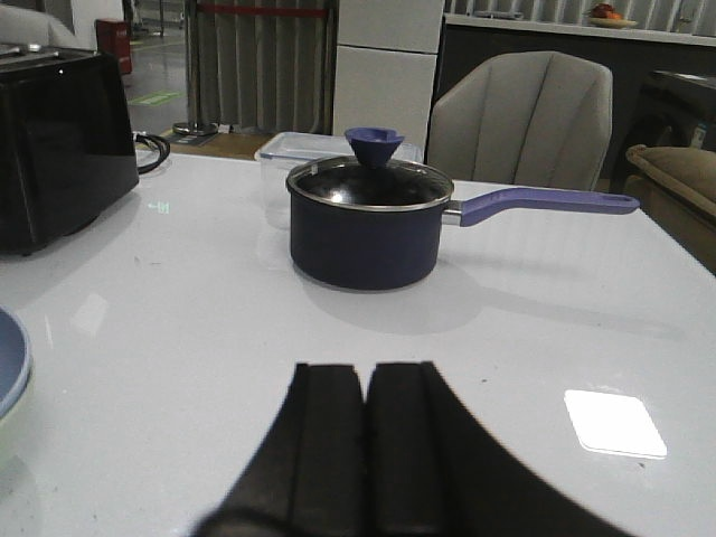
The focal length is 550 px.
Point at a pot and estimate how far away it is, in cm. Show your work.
Pixel: (369, 213)
Opposite edges: (291, 208), (636, 208)
Span in the image = 636 - 291 = 345 px
Physical span ≈ 32.8 cm
Distance from the camera = focal length · physical span / span in the image = 550 · 32.8 / 345 = 52.3 cm
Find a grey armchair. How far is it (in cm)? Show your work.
Pixel: (526, 120)
Opposite edges: (434, 109), (611, 125)
Span in the image = √((611 - 434)² + (125 - 109)²) = 178 px
Physical span ≈ 45.6 cm
Distance from the camera = focal length · physical span / span in the image = 550 · 45.6 / 178 = 140.9 cm
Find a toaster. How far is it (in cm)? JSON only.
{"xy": [68, 159], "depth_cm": 57.9}
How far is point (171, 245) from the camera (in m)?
0.609
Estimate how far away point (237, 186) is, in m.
0.803
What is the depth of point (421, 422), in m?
0.096
